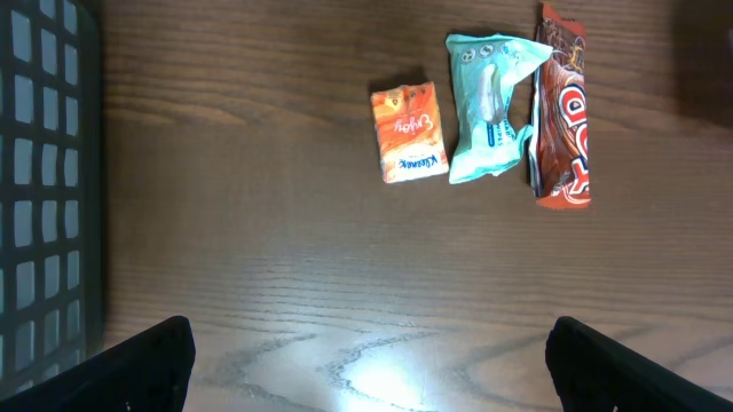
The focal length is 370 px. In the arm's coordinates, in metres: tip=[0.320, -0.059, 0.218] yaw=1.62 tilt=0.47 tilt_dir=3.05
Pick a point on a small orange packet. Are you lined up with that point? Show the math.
Small orange packet: pixel (403, 104)
Spot straight below the gripper: (350, 247)
Gap right in the image: about 0.041 m
Gap up in the image: about 0.117 m
Image right, in the arm's axes = (cos(yaw), sin(yaw)) = (cos(1.62), sin(1.62)) = (-0.049, 0.999)
Image up, in the arm's axes = (-sin(yaw), cos(yaw)) = (-0.999, -0.049)
Move = gap right * image right + gap up * image up = 0.041 * (-0.049, 0.999) + 0.117 * (-0.999, -0.049) = (-0.119, 0.035) m
New position = tip + move = (0.320, -0.059) + (-0.119, 0.035) = (0.201, -0.024) m
Length of the move = sqrt((-0.119)^2 + 0.035^2) = 0.124 m
Lined up (within 0.02 m)? 0.124 >= 0.02, so no
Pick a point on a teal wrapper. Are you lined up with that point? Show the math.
Teal wrapper: pixel (497, 58)
Spot straight below the gripper: (350, 247)
Gap right in the image: about 0.110 m
Gap up in the image: about 0.150 m
Image right, in the arm's axes = (cos(yaw), sin(yaw)) = (cos(1.62), sin(1.62)) = (-0.049, 0.999)
Image up, in the arm's axes = (-sin(yaw), cos(yaw)) = (-0.999, -0.049)
Move = gap right * image right + gap up * image up = 0.110 * (-0.049, 0.999) + 0.150 * (-0.999, -0.049) = (-0.155, 0.103) m
New position = tip + move = (0.320, -0.059) + (-0.155, 0.103) = (0.165, 0.044) m
Length of the move = sqrt((-0.155)^2 + 0.103^2) = 0.186 m
Lined up (within 0.02 m)? 0.186 >= 0.02, so no
